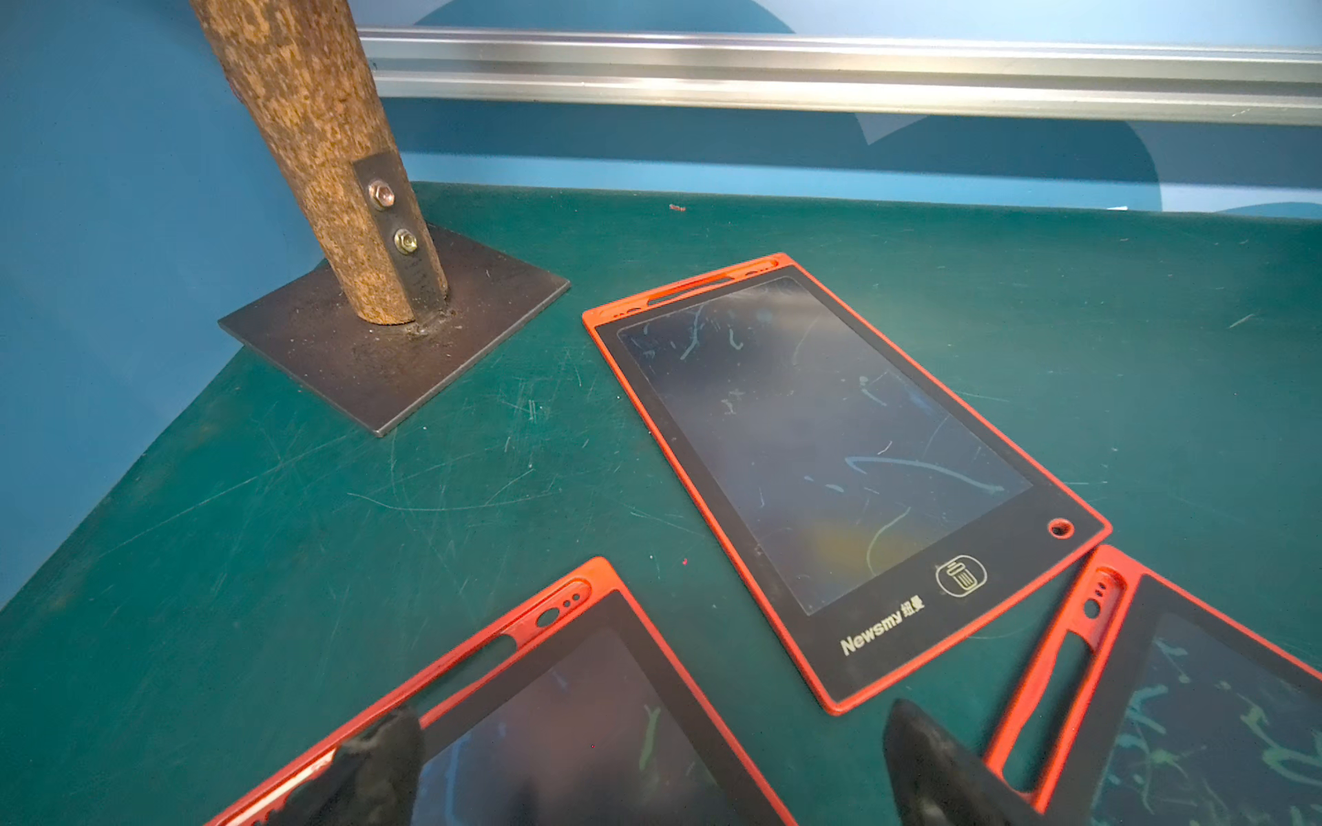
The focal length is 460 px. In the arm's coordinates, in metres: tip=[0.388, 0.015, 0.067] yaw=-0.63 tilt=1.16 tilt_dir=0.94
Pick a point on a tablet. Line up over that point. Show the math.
Tablet: at (573, 715)
Where the gripper would land: (654, 754)
Gap right in the picture ≈ -0.025 m
Gap up in the picture ≈ 0.010 m
Picture right, in the arm's axes = (cos(yaw), sin(yaw)) = (cos(-0.63), sin(-0.63)) = (0.808, -0.589)
Picture up, in the arm's axes = (-sin(yaw), cos(yaw)) = (0.589, 0.808)
Move = gap right * picture right + gap up * picture up = -0.025 * (0.808, -0.589) + 0.010 * (0.589, 0.808) = (-0.014, 0.023) m
Target = tip + move = (0.388, 0.015) + (-0.014, 0.023) = (0.374, 0.038) m
Distance to move = sqrt((-0.014)^2 + 0.023^2) = 0.027 m
Lined up before moving (within 0.02 m)? 0.027 >= 0.02, so no
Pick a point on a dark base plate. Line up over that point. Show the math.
Dark base plate: at (387, 342)
Where the gripper would land: (654, 754)
Gap right in the picture ≈ -0.142 m
Gap up in the picture ≈ 0.178 m
Picture right, in the arm's axes = (cos(yaw), sin(yaw)) = (cos(-0.63), sin(-0.63)) = (0.808, -0.589)
Picture up, in the arm's axes = (-sin(yaw), cos(yaw)) = (0.589, 0.808)
Move = gap right * picture right + gap up * picture up = -0.142 * (0.808, -0.589) + 0.178 * (0.589, 0.808) = (-0.010, 0.227) m
Target = tip + move = (0.388, 0.015) + (-0.010, 0.227) = (0.378, 0.242) m
Distance to move = sqrt((-0.010)^2 + 0.227^2) = 0.227 m
Lined up before moving (within 0.02 m)? 0.227 >= 0.02, so no
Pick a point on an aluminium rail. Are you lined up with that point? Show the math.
Aluminium rail: at (858, 71)
Where the gripper would land: (654, 754)
Gap right in the picture ≈ 0.124 m
Gap up in the picture ≈ 0.312 m
Picture right, in the arm's axes = (cos(yaw), sin(yaw)) = (cos(-0.63), sin(-0.63)) = (0.808, -0.589)
Picture up, in the arm's axes = (-sin(yaw), cos(yaw)) = (0.589, 0.808)
Move = gap right * picture right + gap up * picture up = 0.124 * (0.808, -0.589) + 0.312 * (0.589, 0.808) = (0.284, 0.179) m
Target = tip + move = (0.388, 0.015) + (0.284, 0.179) = (0.672, 0.194) m
Distance to move = sqrt(0.284^2 + 0.179^2) = 0.336 m
Lined up (within 0.02 m)? 0.336 >= 0.02, so no
